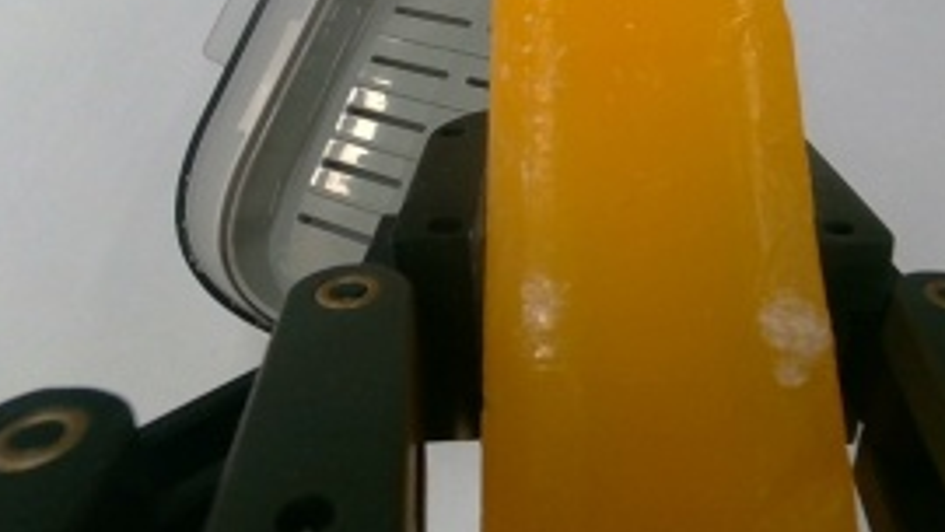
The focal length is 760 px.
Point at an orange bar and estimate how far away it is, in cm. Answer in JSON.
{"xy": [670, 491], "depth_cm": 6.9}
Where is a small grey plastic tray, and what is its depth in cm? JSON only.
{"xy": [355, 64], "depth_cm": 21.4}
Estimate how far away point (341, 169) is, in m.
0.204
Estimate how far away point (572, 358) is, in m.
0.073
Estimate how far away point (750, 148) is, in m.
0.081
